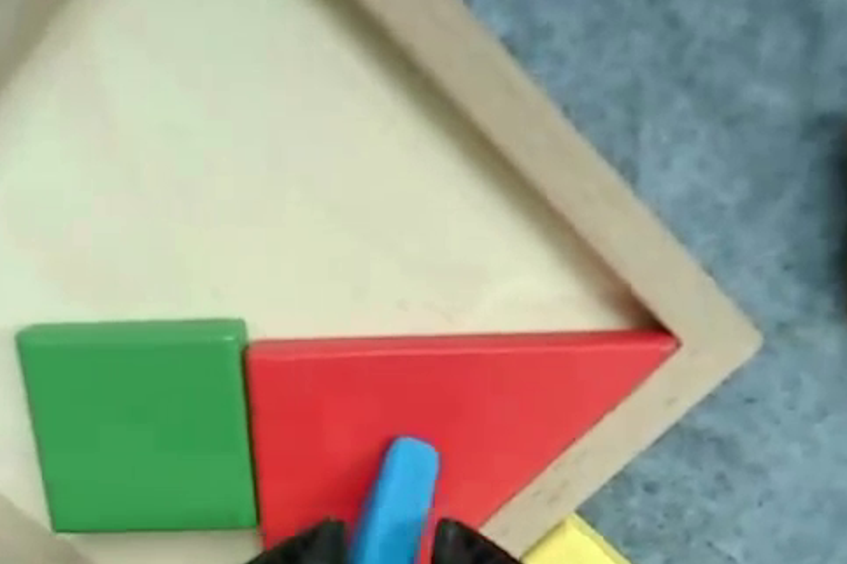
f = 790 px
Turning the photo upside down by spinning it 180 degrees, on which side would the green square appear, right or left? right
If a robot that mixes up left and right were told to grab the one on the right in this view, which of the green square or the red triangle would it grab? the green square
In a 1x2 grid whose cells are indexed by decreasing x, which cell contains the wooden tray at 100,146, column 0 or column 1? column 1
